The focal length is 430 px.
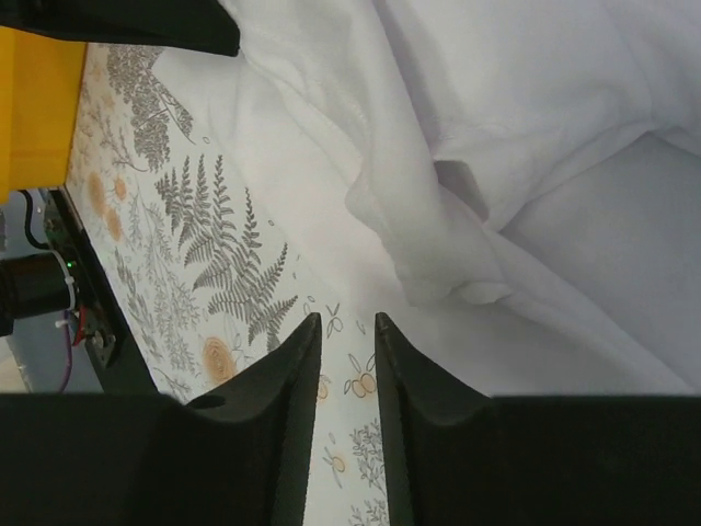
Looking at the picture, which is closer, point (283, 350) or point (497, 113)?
point (283, 350)

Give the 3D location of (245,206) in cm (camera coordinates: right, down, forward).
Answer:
(-5.9, -3.4, 24.2)

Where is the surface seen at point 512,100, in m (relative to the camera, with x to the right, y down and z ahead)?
(0.052, -0.054, 0.138)

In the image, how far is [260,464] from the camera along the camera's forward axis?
2.04 inches

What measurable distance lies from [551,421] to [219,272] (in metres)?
0.260

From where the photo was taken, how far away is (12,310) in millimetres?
397

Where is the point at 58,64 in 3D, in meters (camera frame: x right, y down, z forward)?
(-0.234, -0.163, 0.341)

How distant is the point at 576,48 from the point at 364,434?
181 millimetres

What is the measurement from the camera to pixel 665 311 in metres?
0.121

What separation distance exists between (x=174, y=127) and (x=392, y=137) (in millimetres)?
208

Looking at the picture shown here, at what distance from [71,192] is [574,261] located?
18.33 inches

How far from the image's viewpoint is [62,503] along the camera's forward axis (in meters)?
0.029

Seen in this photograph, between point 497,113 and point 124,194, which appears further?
point 124,194

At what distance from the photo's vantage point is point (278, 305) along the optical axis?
0.782 feet

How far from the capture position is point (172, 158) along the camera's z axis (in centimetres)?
28.6

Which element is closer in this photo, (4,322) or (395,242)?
(395,242)

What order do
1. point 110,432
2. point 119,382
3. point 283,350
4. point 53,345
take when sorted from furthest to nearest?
point 53,345, point 119,382, point 283,350, point 110,432

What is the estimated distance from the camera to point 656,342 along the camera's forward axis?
124 mm

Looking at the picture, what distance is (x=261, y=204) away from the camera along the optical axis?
0.762 ft

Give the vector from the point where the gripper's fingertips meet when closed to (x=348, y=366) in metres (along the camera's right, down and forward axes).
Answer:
(0.000, 0.029, 0.061)

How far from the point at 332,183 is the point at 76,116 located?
1.056 ft

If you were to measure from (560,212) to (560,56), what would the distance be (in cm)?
4.6

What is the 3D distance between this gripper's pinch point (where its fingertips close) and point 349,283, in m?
0.052

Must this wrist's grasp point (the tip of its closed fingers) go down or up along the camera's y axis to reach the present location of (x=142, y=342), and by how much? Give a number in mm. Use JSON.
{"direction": "down", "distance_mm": 47}

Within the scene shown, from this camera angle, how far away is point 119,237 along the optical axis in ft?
1.210

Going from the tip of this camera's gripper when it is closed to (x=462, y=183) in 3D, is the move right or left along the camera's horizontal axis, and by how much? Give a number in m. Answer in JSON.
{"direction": "right", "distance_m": 0.035}

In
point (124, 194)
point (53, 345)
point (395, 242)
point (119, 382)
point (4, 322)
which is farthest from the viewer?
point (53, 345)
